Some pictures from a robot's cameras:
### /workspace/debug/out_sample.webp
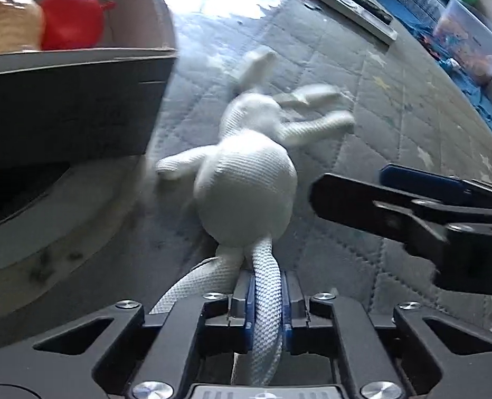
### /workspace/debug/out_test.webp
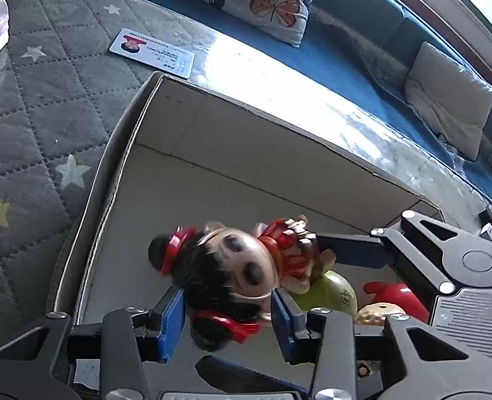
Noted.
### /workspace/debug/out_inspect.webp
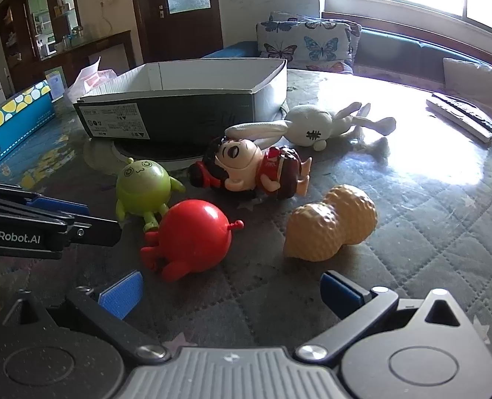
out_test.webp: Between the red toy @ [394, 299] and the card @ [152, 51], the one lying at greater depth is the card.
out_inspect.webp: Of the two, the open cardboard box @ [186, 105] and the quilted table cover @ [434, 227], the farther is the open cardboard box.
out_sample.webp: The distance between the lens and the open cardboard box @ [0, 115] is 5.7 in.
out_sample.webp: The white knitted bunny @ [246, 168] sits 6.6 in from the camera.
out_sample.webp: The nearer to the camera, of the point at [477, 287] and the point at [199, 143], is the point at [477, 287].
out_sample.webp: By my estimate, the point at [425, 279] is 10.1 in from the camera.
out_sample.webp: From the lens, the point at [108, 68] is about 6.1 in away.
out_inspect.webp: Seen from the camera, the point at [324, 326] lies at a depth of 6.2 in.
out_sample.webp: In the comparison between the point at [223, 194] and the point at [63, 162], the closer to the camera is the point at [223, 194].
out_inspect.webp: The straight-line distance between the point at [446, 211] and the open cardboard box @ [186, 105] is 12.0 in.
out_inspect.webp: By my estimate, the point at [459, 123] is 14.9 in from the camera.
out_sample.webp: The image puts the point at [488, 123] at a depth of 52.9 in.
